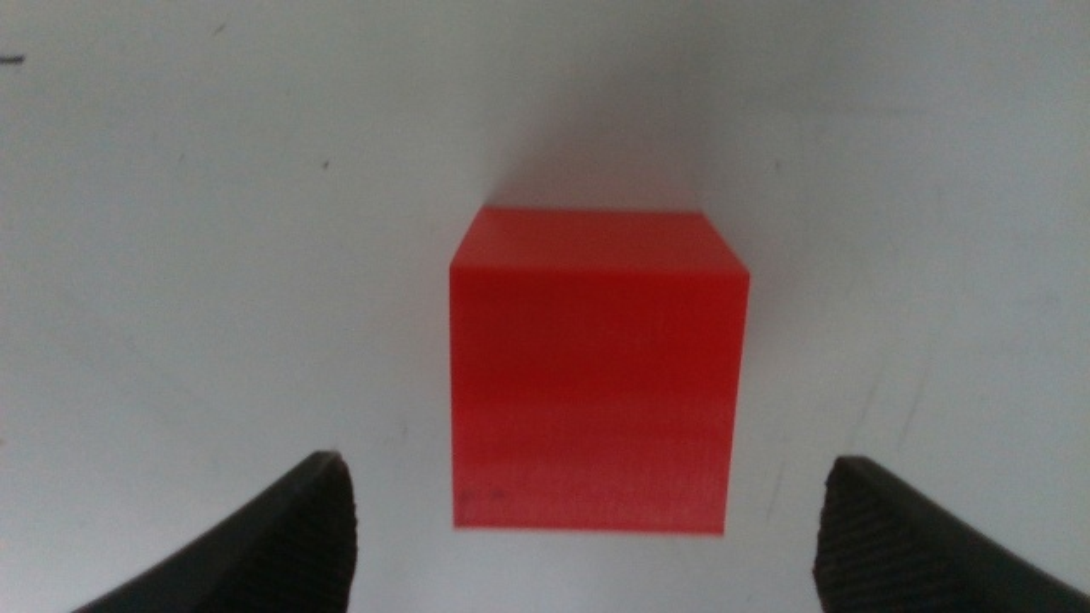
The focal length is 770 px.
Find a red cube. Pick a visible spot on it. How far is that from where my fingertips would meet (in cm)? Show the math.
Where the fingertips would meet: pixel (587, 510), depth ≈ 11.9 cm
Red cube: pixel (600, 292), depth ≈ 12.8 cm
Ahead = object depth − fingertip depth = 12.8 − 11.9 = 0.9 cm
Right of the fingertips ≈ 0.3 cm
Down from the fingertips ≈ -3.4 cm
Total distance = √(ahead² + right² + down²) = √(0.9² + 0.3² + (-3.4)²) = 3.5 cm
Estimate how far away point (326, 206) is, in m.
0.172
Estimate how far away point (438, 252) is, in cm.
17.5
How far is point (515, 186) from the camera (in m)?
0.169
